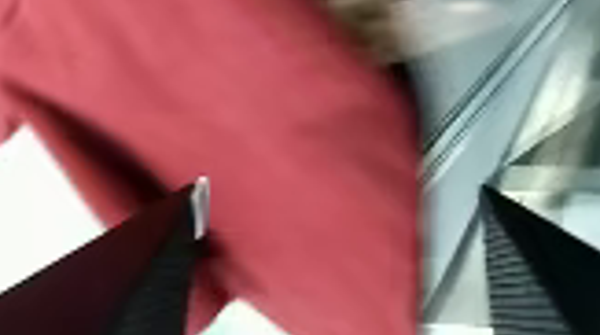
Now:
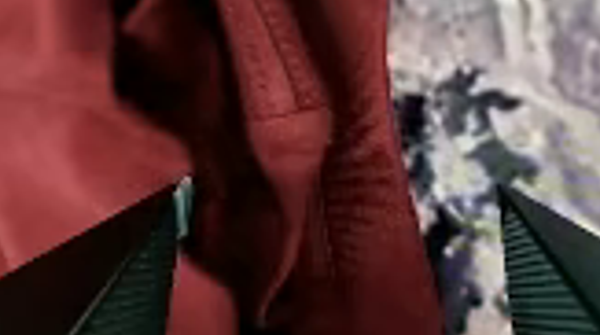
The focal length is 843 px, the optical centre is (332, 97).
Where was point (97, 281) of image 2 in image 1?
on the gripper
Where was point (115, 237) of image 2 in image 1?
on the gripper
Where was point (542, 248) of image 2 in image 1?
on the gripper
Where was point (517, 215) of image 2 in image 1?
on the gripper
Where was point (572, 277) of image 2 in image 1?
on the gripper
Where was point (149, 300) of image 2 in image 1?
on the gripper
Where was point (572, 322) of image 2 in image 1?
on the gripper
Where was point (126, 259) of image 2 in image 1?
on the gripper
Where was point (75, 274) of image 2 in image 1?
on the gripper
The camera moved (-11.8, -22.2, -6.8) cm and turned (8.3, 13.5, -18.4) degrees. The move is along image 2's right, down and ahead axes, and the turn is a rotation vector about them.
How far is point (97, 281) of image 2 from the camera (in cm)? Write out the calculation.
In image 1: it moves with the camera, so can't triangulate
Depth by eye ≈ 14.4 cm
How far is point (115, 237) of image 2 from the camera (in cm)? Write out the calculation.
In image 1: it moves with the camera, so can't triangulate
Depth by eye ≈ 16.3 cm
